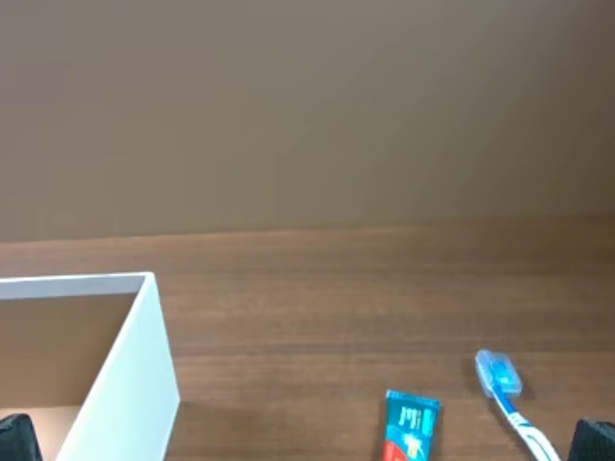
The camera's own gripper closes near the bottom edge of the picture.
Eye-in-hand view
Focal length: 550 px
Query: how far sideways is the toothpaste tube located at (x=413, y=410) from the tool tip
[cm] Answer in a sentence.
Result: Compared with the fingertips, the toothpaste tube located at (x=413, y=410) sits off to the side by 5.8 cm to the right.
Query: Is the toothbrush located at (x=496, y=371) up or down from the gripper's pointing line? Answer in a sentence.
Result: In the end effector's frame, the vertical direction toward the toothbrush located at (x=496, y=371) is down.
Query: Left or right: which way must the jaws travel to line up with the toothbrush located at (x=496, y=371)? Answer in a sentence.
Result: From the hand's current position, the toothbrush located at (x=496, y=371) is to the right.
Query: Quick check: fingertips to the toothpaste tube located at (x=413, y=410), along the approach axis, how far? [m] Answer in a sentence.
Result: Looking down the gripper's axis, the fingertips are behind the toothpaste tube located at (x=413, y=410) by 0.201 m.
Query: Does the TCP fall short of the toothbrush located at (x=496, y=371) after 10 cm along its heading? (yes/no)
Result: Yes
